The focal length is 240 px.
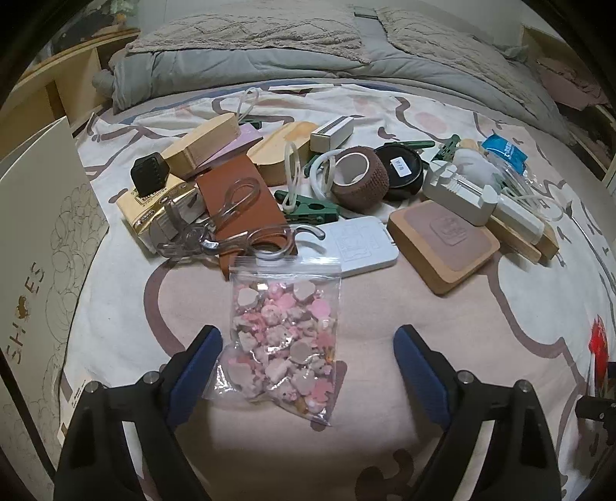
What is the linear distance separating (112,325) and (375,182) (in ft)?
0.636

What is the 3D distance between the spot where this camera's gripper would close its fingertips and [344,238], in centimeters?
5.6

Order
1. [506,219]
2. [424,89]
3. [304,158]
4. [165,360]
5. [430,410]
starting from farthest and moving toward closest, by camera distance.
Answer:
[424,89]
[304,158]
[506,219]
[165,360]
[430,410]

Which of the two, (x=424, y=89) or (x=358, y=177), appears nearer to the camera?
(x=358, y=177)

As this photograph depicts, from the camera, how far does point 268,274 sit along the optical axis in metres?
0.129

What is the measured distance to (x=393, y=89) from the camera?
320mm

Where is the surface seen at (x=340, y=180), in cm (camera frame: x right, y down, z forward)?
(2.3, -5.7, 15.4)

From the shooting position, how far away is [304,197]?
15.9 cm

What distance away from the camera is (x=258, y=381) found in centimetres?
9.8

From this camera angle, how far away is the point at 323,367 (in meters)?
0.102

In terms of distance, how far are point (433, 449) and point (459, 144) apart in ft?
1.013

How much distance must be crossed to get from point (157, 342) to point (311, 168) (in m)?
0.161

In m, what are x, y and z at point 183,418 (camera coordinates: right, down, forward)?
(-0.044, 0.055, 0.063)

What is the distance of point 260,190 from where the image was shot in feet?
0.502

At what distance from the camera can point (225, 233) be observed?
136 mm

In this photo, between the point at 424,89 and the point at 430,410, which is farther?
the point at 424,89

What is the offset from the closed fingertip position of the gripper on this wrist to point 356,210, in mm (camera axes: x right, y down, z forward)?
(35, -72, 28)

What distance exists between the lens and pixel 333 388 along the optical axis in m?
0.096

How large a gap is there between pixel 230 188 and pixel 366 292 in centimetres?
11.3

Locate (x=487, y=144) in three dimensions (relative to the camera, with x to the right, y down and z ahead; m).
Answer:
(0.230, -0.151, 0.204)

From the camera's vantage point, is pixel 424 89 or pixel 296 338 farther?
pixel 424 89

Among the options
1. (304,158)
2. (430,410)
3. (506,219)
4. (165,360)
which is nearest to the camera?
(430,410)

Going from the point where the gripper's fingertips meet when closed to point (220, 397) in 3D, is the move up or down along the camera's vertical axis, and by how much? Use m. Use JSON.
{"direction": "down", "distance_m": 0.027}

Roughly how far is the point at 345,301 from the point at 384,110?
0.287 m

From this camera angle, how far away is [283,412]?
0.090 m

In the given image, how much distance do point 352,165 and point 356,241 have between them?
0.056m

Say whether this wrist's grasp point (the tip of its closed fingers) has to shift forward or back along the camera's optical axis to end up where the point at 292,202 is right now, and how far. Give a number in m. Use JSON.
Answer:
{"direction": "forward", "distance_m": 0.024}
